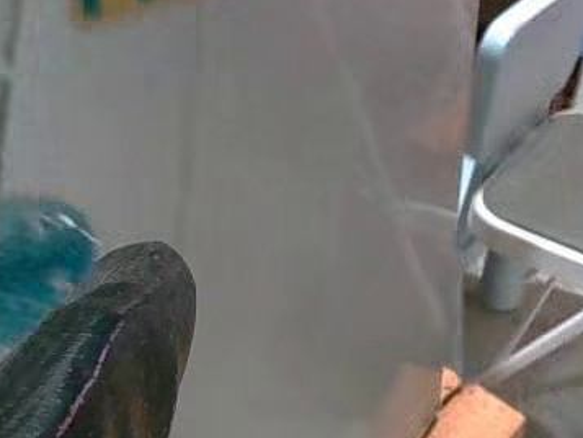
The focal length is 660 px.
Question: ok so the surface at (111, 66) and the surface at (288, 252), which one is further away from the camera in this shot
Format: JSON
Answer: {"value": "surface at (288, 252)"}

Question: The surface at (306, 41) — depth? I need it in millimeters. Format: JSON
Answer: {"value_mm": 351}

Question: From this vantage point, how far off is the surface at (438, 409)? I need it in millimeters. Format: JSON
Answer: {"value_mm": 764}

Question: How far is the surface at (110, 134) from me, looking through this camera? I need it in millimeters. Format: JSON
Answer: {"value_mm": 276}

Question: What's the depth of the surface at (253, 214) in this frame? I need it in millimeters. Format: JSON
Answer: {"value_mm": 365}

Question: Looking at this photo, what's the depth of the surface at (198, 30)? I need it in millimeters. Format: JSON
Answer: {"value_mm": 291}

